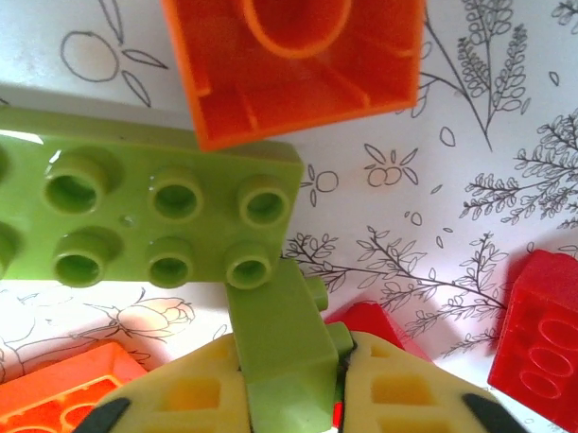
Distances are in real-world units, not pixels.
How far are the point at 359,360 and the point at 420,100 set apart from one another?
57 millimetres

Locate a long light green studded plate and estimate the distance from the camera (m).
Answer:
[142, 214], 0.067 m

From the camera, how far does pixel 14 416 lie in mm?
86

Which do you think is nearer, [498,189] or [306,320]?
[306,320]

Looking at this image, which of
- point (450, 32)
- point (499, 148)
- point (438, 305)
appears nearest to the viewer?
point (450, 32)

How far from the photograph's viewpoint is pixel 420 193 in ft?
0.311

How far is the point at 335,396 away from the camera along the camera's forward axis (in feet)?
0.270

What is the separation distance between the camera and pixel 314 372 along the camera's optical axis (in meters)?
0.074

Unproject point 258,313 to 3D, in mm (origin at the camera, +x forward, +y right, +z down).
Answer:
(81, -7, 21)

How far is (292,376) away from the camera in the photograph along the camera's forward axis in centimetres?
7.2

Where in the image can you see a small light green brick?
[279,332]

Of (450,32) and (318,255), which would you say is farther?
(318,255)

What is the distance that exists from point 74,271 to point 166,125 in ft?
0.107

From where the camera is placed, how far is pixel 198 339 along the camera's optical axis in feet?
0.349

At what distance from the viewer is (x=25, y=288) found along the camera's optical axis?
8.2 cm

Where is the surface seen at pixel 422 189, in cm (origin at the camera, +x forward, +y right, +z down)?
(9.4, 3.4, -0.7)

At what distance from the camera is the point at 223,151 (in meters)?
0.065

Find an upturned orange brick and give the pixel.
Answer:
[293,58]

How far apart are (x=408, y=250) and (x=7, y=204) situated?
94 mm

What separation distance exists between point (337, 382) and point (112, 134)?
6.7 centimetres
